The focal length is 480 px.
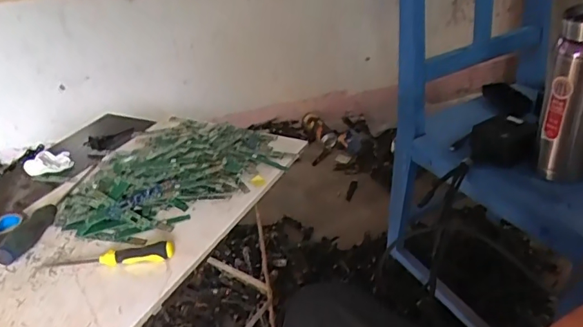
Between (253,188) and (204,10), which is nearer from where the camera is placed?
(253,188)

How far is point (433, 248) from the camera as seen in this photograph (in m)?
1.047

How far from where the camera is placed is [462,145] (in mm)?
713

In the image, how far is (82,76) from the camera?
4.438ft

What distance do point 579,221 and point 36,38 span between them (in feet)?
4.320

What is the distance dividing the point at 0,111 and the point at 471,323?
131.0cm

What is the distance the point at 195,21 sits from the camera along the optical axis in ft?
4.327

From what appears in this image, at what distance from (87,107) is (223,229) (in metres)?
0.971

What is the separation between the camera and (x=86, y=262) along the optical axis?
56.8 centimetres

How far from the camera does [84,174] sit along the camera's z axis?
2.370 ft

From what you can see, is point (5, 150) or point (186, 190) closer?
point (186, 190)

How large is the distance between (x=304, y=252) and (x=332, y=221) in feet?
0.542

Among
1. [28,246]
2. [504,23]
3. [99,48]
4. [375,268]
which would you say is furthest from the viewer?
[99,48]

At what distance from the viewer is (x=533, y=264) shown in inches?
39.16

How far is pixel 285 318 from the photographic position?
51.2 cm

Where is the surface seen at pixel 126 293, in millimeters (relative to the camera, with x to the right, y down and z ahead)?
(-182, 145, 528)

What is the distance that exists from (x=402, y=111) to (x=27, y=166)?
1.980 ft

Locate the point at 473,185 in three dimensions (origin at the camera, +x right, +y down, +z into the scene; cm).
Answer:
(25.4, 3.1, 66.8)

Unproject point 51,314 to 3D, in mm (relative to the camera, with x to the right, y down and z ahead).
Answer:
(-255, 161, 507)

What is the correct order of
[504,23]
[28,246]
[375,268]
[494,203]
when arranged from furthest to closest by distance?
[504,23], [375,268], [494,203], [28,246]

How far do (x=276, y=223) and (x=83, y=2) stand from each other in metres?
0.776

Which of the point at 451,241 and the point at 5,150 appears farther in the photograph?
the point at 5,150

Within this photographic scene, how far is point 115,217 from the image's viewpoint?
0.614 metres
